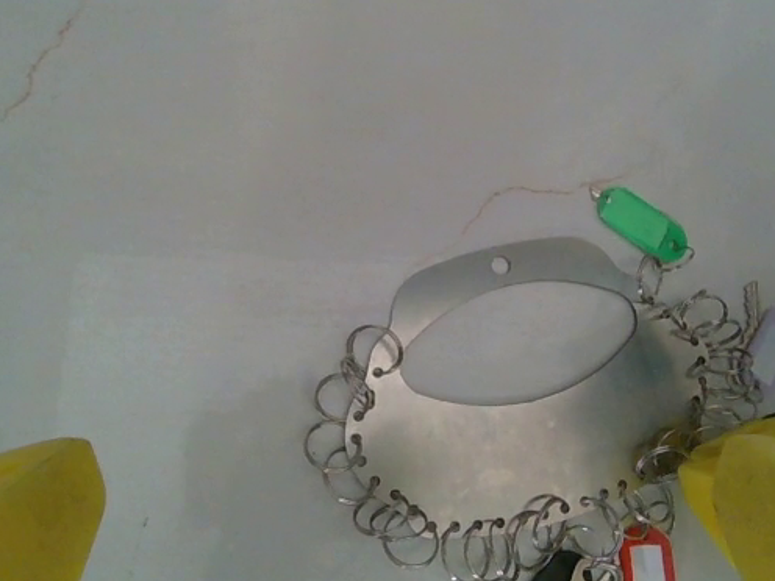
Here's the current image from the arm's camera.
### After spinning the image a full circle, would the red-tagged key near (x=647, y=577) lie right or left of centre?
Right.

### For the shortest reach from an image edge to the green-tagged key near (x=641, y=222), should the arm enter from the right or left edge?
Right.

